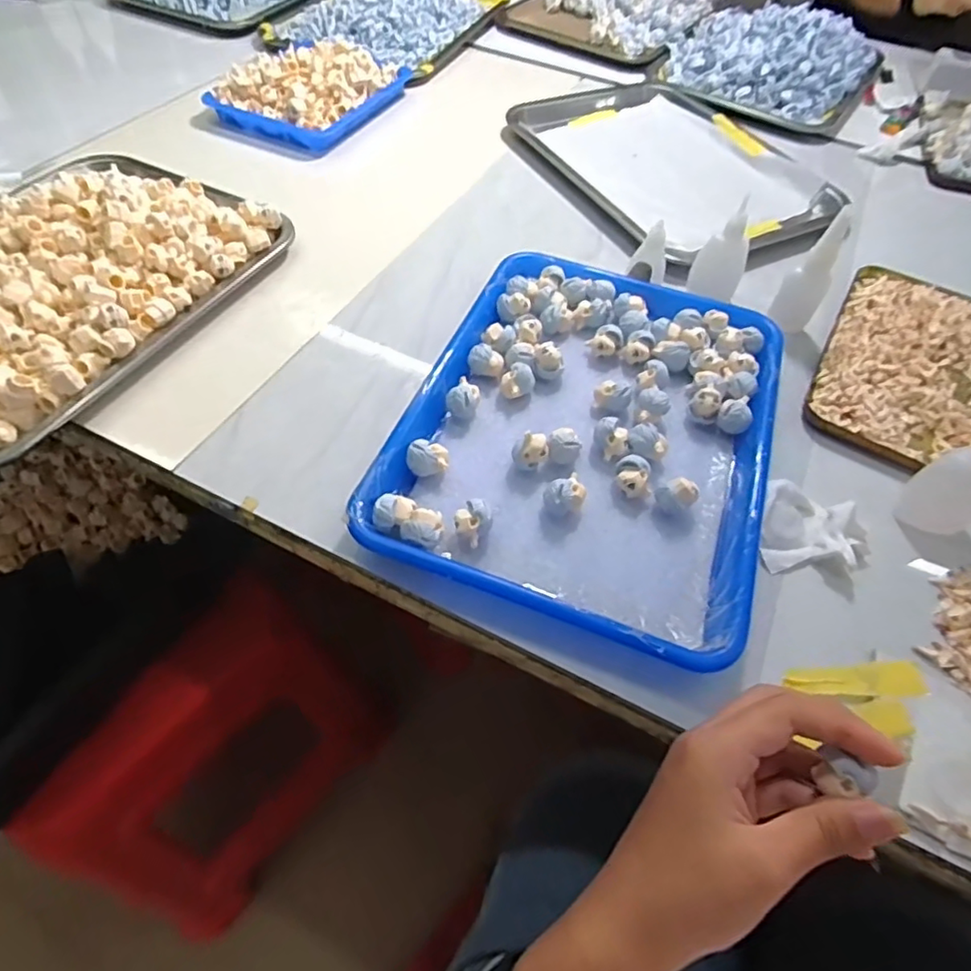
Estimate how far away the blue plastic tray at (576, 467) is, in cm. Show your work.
Edges: (354, 490), (748, 637)
True size ~ 31.6 cm
Size in the image = sqrt((748 - 354)**2 + (637 - 490)**2) = 421 px
Focal length ~ 590 px
Depth = focal length * true size / size in the image = 590 * 31.6 / 421 = 44.3 cm
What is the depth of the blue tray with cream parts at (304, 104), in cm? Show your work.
Edges: (202, 96), (401, 96)
True size ~ 23.9 cm
Size in the image = 401 - 202 = 199 px
Depth = focal length * true size / size in the image = 590 * 23.9 / 199 = 70.9 cm
